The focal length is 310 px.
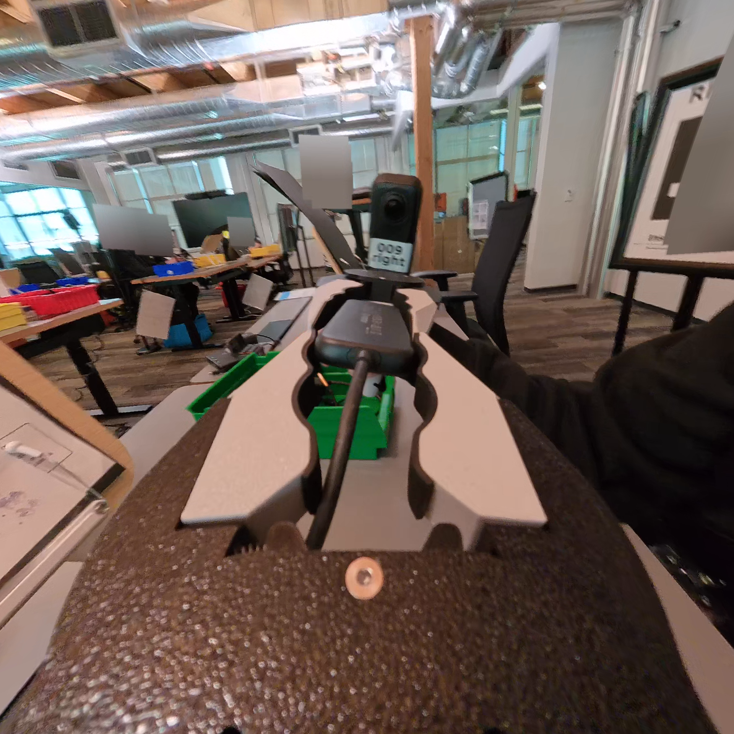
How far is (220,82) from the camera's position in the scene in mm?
4801

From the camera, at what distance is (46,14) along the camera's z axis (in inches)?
97.91

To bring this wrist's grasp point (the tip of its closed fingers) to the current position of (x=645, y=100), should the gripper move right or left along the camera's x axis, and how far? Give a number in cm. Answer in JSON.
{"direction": "right", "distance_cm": 56.3}

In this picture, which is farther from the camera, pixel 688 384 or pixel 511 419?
pixel 688 384

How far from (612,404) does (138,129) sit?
23.629 feet

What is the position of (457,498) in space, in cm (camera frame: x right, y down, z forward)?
(1.9, 2.8, 6.6)

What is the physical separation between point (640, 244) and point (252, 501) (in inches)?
31.99

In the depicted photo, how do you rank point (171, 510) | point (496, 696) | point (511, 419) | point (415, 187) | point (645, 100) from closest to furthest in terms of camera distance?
1. point (496, 696)
2. point (171, 510)
3. point (511, 419)
4. point (415, 187)
5. point (645, 100)

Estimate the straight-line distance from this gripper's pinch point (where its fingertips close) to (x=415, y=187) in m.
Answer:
0.176

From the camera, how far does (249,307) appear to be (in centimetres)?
461.9

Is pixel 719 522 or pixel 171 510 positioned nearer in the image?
pixel 171 510

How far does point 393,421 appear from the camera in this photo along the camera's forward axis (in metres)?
0.541

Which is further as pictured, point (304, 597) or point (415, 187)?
point (415, 187)

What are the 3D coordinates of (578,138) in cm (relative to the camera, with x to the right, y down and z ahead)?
(219.0, -237.2, 319.2)

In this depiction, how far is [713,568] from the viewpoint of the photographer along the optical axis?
0.305 metres

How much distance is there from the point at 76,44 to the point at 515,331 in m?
4.473

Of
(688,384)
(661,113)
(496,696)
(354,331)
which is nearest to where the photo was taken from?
(496,696)

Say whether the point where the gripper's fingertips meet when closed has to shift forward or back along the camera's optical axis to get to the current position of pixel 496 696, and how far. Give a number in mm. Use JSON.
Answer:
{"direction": "back", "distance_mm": 114}

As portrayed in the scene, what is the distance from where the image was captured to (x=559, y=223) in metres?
3.553

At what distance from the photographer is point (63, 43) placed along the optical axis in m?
2.559

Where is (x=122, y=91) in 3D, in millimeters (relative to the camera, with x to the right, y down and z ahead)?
(-3670, -4141, 4630)

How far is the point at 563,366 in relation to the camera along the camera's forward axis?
214.9 centimetres

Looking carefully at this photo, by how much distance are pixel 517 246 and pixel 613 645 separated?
4.192 feet

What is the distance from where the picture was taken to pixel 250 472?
0.235ft

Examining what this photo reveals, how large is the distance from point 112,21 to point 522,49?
4057 mm

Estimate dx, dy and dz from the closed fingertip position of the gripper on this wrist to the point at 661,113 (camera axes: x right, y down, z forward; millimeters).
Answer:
(512, -427, 383)

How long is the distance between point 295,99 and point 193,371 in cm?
459.0
